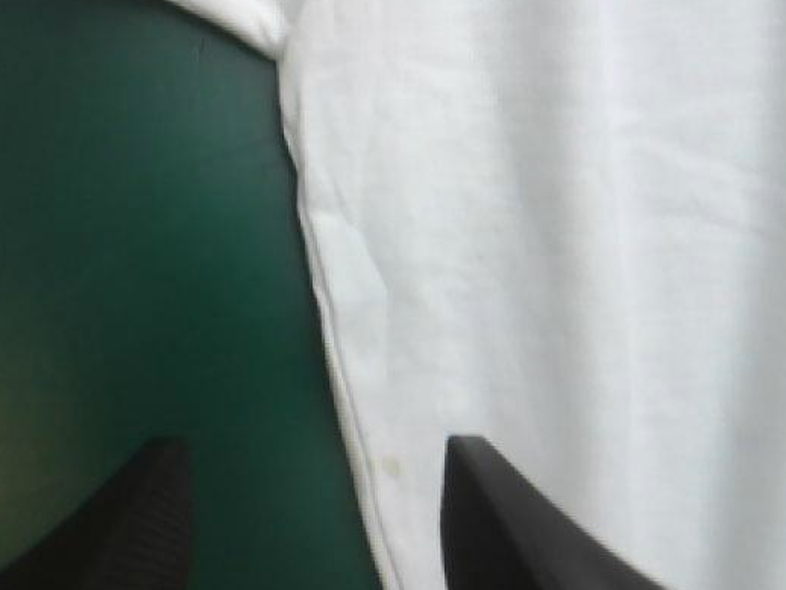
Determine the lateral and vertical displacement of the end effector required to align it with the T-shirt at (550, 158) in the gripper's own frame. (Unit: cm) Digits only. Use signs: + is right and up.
[5, 4]

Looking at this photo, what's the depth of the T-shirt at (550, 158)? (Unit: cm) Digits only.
18

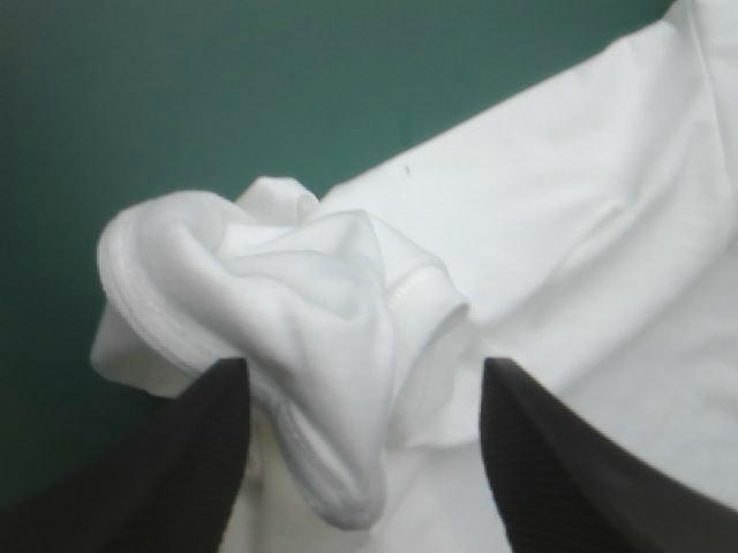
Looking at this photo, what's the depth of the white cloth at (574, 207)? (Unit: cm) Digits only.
29

